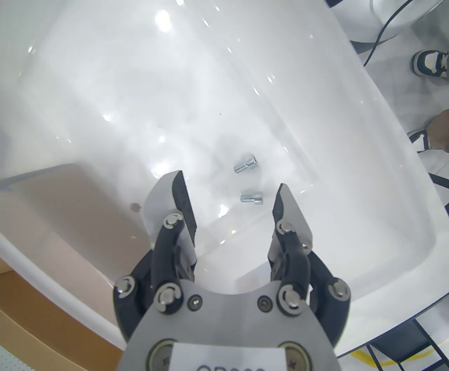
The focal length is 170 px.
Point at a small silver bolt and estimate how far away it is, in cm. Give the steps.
Pixel: (250, 162)
Edges: (236, 172), (255, 159)
Apparent size = √((255 − 236)² + (172 − 159)²) = 23 px
True size ≈ 2.2 cm
Distance from the camera = focal length × true size / apparent size = 170 × 2.2 / 23 = 16.3 cm
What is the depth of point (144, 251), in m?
0.176
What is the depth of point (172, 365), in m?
0.044
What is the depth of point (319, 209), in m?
0.176
